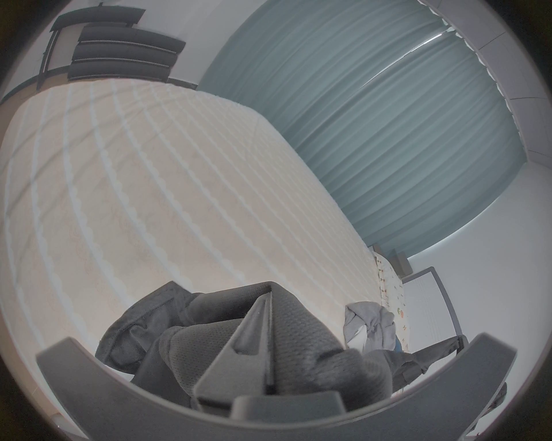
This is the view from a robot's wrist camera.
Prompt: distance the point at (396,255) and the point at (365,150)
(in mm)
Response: They're about 1143 mm apart.

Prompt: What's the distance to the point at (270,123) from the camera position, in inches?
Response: It's about 53.7 in away.

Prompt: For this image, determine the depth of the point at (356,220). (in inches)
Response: Depth: 55.0 in.

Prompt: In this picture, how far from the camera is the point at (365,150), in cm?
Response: Around 112.0 cm.

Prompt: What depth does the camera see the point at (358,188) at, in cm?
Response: Depth: 127.1 cm.

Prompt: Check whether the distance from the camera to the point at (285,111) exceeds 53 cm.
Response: Yes

